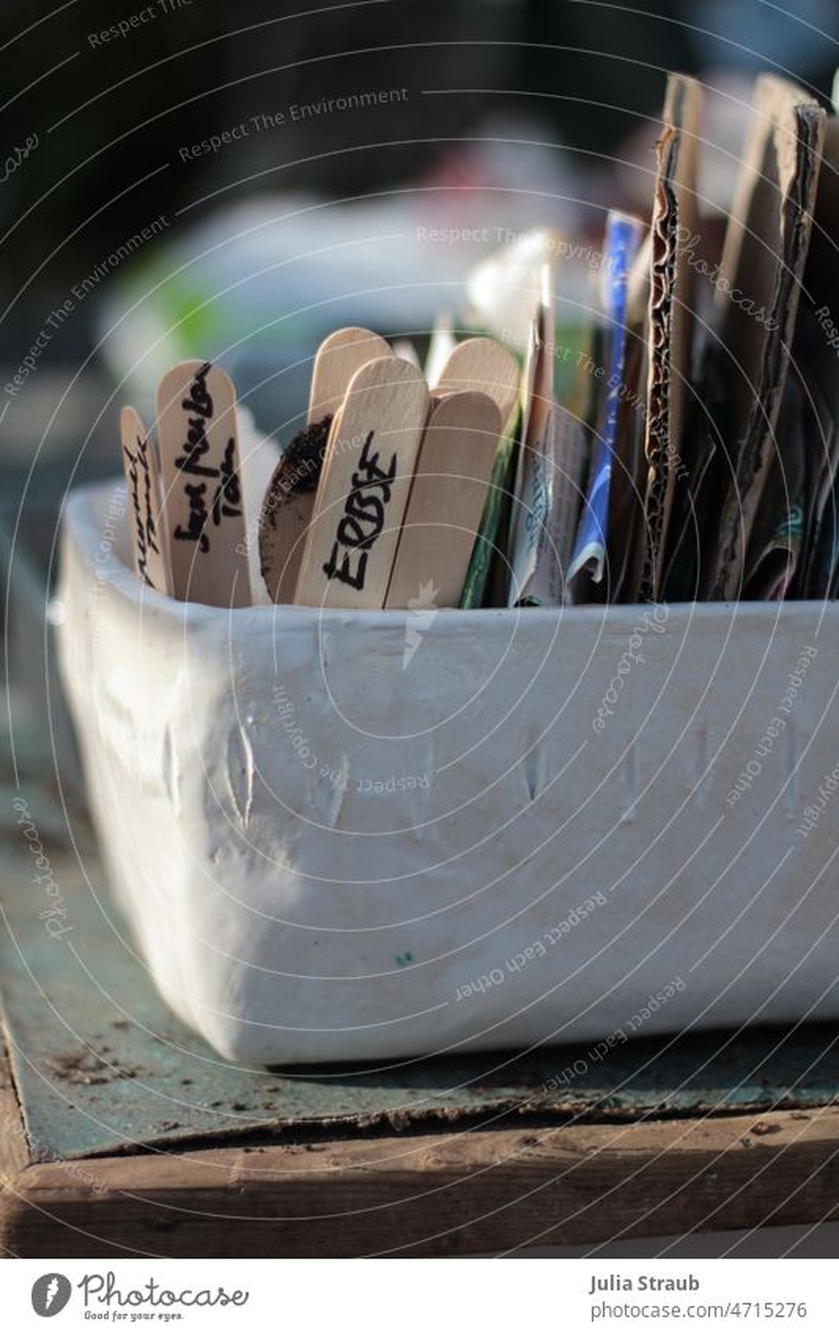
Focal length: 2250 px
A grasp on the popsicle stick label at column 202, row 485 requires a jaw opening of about 0.017 m.
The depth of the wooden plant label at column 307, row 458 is 0.495 m.
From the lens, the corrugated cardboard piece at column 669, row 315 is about 0.475 m away.
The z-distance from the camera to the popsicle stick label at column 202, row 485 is 0.497 m.
